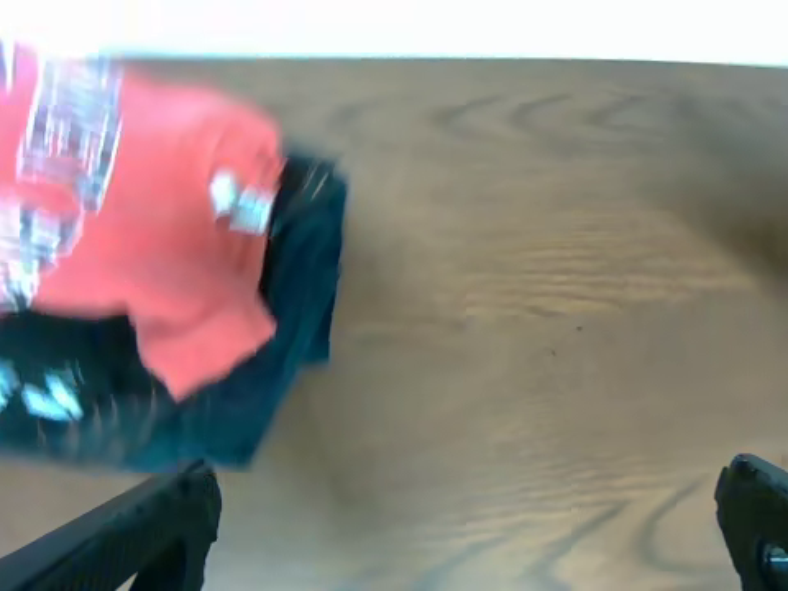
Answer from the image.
> Along the approach direction, how far is the T-shirt at [110, 166] past the fingertips? No need to be exact.
Approx. 27 cm
> Please say distance from gripper finger tip until the black garment at [51, 393]. No need to be exact.
Approx. 37 cm
> The T-shirt at [110, 166] on the left side of the tool? True or false?
True
